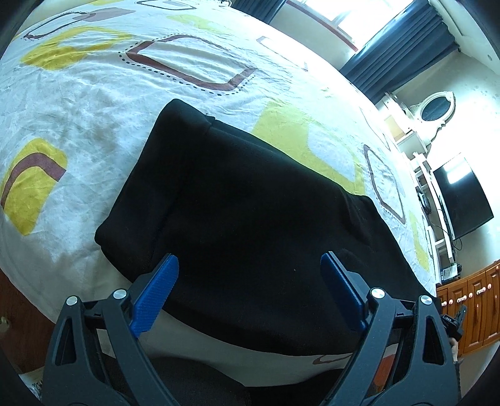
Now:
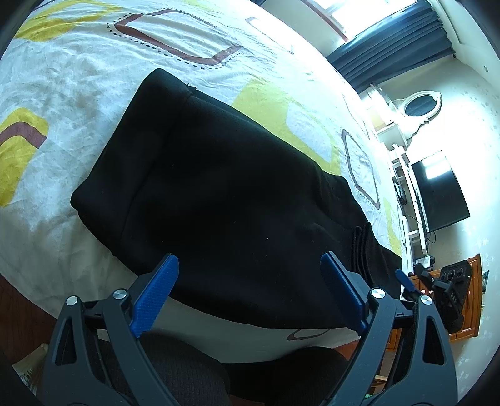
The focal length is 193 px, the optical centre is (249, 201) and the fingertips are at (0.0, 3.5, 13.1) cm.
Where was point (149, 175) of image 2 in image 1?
[172, 210]
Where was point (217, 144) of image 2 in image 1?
[239, 178]
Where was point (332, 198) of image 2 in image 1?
[360, 221]
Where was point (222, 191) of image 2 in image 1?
[247, 225]
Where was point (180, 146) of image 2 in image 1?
[201, 182]
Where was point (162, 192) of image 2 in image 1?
[185, 228]
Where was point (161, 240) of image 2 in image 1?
[186, 274]
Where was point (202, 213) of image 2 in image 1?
[227, 247]
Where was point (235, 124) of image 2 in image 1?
[257, 154]
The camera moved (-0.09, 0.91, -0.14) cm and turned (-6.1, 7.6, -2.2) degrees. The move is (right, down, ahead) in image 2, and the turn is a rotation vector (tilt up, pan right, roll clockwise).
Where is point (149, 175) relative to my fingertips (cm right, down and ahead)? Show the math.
In image 1: (172, 210)
Lens distortion: too large to triangulate
Depth ≈ 11.9 cm
Right of the camera ≈ -6.8 cm
Down from the camera ≈ -1.8 cm
From the fingertips = (right, down, depth) − fingertips = (-6.8, -1.8, 11.9) − (0.0, 3.5, 13.1) = (-6.8, -5.3, -1.2) cm
Between the fingers? no
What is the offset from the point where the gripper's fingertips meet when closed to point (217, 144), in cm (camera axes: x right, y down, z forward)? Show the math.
In image 1: (239, 178)
Lens distortion: too large to triangulate
Depth ≈ 13.7 cm
Right of the camera ≈ -2.4 cm
Down from the camera ≈ -4.2 cm
From the fingertips = (right, down, depth) − fingertips = (-2.4, -4.2, 13.7) − (0.0, 3.5, 13.1) = (-2.4, -7.7, 0.6) cm
Between the fingers? no
